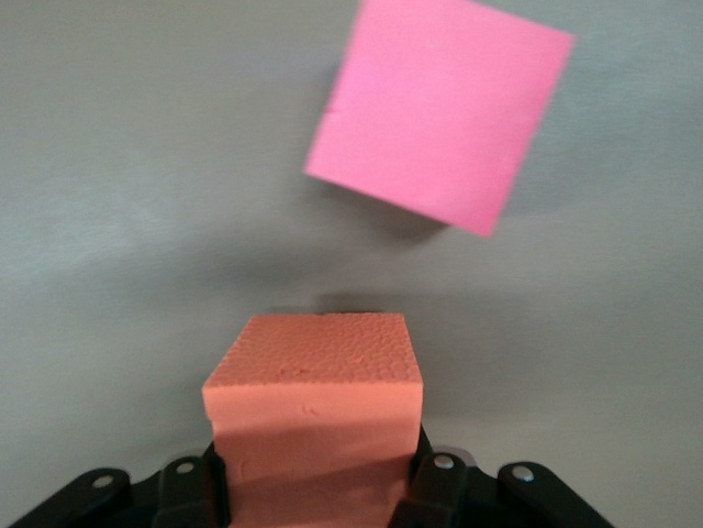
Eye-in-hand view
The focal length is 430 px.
**farther from camera: the spot at pixel column 223, row 191 than the orange block at column 319, row 407? (Y/N)**
Y

**The orange block at column 319, row 407 from the spot at pixel column 439, row 176, distance?**
About 2.9 inches

**Less than 5 inches between the lens and the spot at pixel column 589, row 24? (Y/N)**
N

